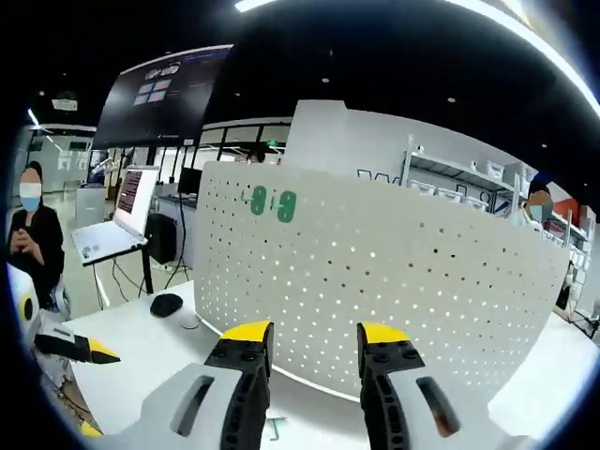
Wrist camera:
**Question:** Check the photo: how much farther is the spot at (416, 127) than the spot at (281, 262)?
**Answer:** 1.97 m

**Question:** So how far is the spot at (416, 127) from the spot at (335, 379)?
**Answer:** 3.01 m

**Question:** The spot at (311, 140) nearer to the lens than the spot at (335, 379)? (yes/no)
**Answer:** No

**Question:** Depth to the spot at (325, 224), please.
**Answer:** 0.26 m

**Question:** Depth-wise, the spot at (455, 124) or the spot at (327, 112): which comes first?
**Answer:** The spot at (455, 124)

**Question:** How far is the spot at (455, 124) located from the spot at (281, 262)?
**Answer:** 3.05 m

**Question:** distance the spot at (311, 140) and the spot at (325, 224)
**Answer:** 2.84 m

